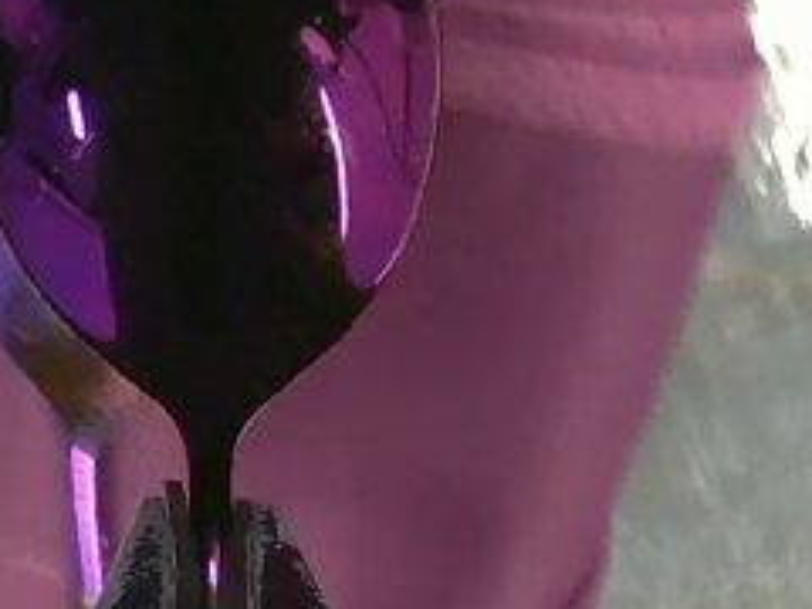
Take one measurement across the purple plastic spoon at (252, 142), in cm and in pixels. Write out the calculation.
Physical size ≈ 4.4 cm
Edge pixels: (23, 275), (436, 36)
Apparent size = √((436 - 23)² + (275 - 36)²) = 477 px
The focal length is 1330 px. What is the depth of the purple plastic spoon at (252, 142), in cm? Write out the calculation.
Depth = focal length · physical size / apparent size = 1330 · 4.4 / 477 = 12.3 cm
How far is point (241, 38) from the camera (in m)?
0.119
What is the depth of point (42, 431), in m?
0.170
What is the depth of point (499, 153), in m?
0.144
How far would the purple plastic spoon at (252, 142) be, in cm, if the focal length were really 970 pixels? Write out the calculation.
Depth = focal length · physical size / apparent size = 970 · 4.4 / 477 = 8.9 cm
